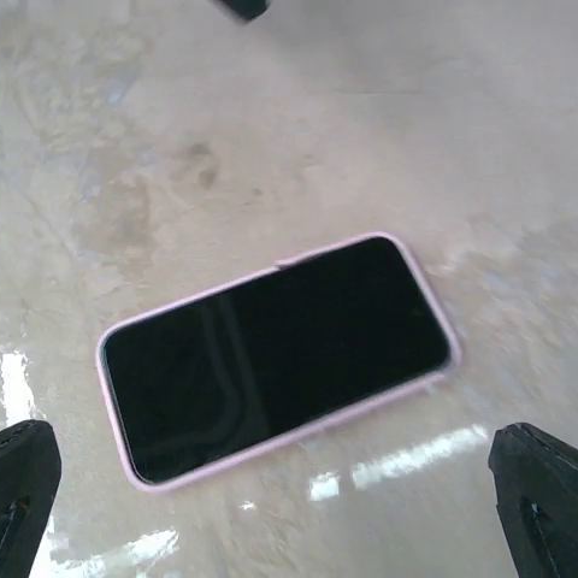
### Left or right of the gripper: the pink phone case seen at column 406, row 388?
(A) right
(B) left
(A)

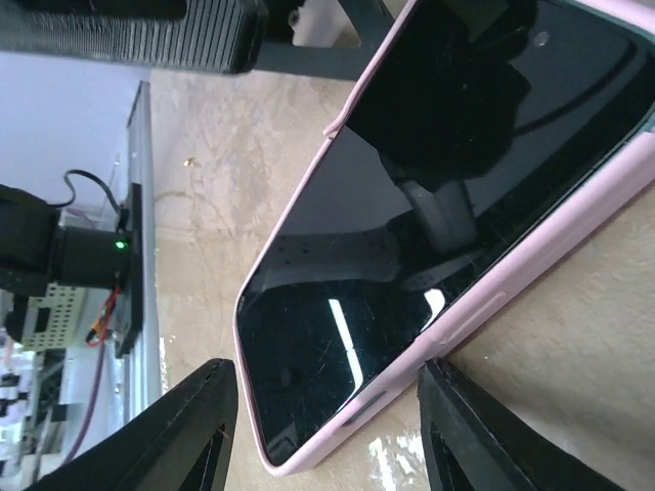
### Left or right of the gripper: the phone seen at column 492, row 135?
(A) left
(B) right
(B)

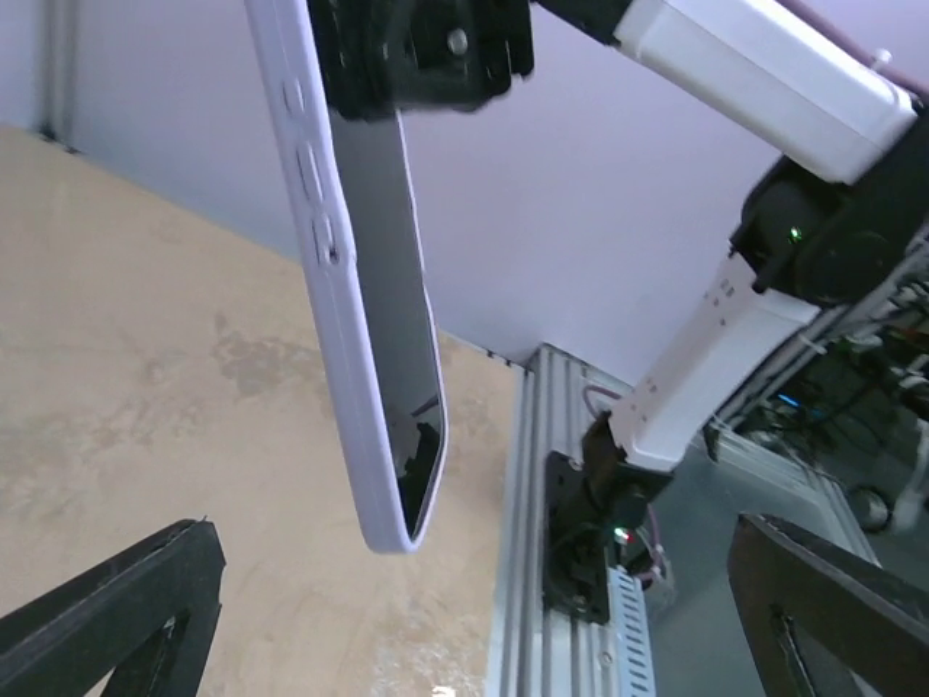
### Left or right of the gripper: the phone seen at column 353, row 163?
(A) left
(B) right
(A)

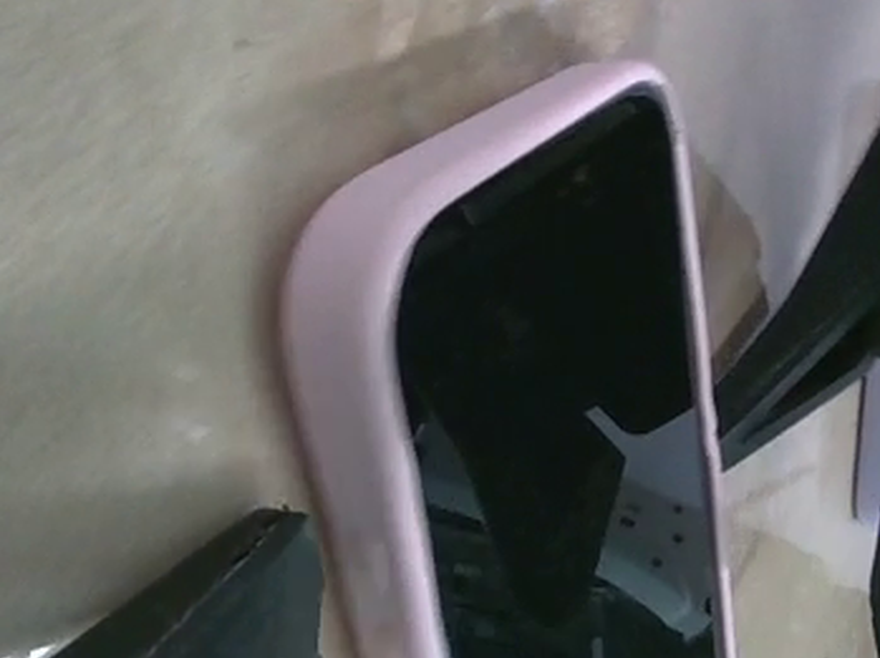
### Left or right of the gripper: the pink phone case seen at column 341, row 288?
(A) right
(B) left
(B)

